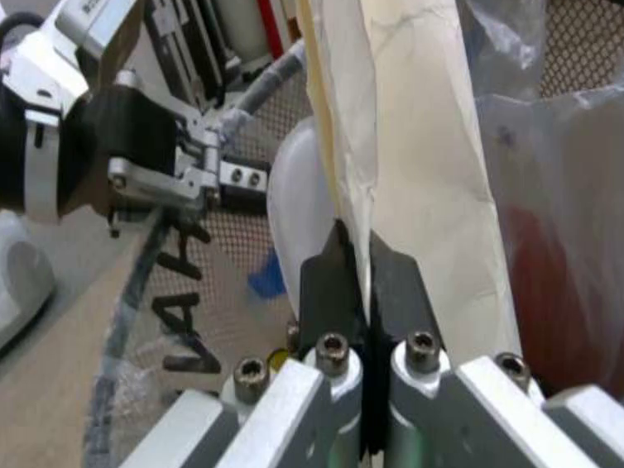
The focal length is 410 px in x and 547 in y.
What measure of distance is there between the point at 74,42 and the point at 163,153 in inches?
2.55

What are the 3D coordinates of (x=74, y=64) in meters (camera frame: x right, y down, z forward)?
(-0.119, -0.064, 0.204)

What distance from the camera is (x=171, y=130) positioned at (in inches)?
8.04

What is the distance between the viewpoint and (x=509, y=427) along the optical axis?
2.59 inches

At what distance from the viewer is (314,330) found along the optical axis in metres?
0.099

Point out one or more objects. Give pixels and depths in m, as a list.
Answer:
- cream paper sheet [414, 117]: 0.158 m

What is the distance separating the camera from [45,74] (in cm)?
19.3

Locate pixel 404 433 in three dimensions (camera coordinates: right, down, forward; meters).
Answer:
(0.021, 0.034, 0.090)

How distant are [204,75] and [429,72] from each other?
2.372 metres

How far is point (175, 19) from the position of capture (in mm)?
2176

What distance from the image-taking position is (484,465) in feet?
0.236

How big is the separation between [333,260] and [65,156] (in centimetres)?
15.0

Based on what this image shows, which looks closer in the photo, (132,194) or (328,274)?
(328,274)

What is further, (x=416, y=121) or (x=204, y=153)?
(x=204, y=153)

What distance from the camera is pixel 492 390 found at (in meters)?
0.072

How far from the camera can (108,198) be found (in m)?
0.204

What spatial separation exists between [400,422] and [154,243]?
0.519 ft

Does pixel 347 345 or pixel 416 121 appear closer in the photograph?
pixel 347 345
